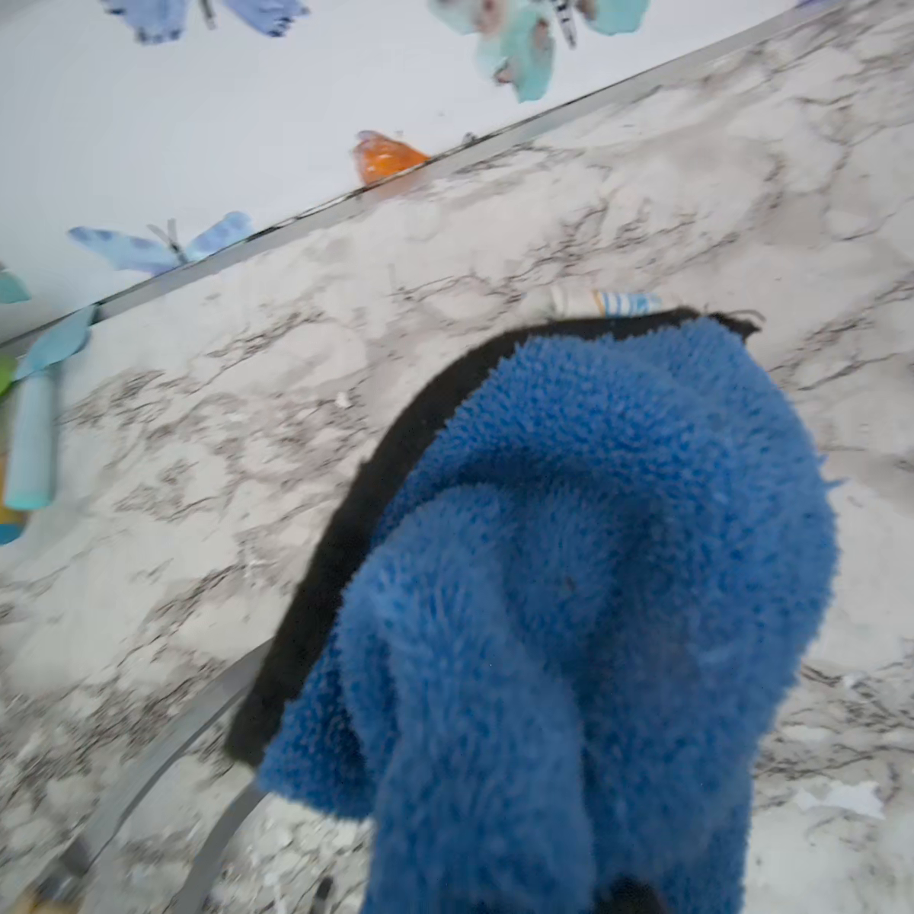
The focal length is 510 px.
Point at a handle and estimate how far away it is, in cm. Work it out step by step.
Position in the image: (33, 439)
Edges: (28, 510), (34, 373)
Size in pixels = sqrt((34 - 28)^2 + (510 - 373)^2) = 137 px
Physical size: about 11.2 cm
Distance from the camera = focal length * physical size / size in pixels = 510 * 11.2 / 137 = 41.7 cm
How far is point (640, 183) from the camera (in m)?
0.328
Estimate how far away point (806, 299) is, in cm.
27.7
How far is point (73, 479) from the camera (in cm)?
39.2
